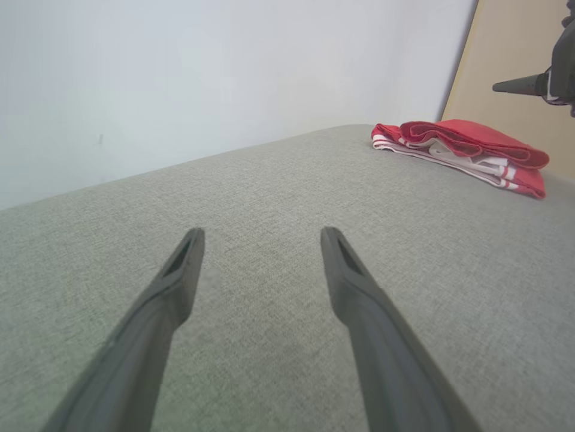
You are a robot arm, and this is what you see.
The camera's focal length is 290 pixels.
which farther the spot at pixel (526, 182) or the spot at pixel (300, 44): the spot at pixel (300, 44)
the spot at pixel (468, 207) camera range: 263 millimetres
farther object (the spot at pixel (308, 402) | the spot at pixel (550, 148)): the spot at pixel (550, 148)
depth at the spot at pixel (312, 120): 673 millimetres
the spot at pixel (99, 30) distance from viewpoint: 334 millimetres
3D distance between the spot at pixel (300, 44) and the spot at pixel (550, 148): 794 millimetres
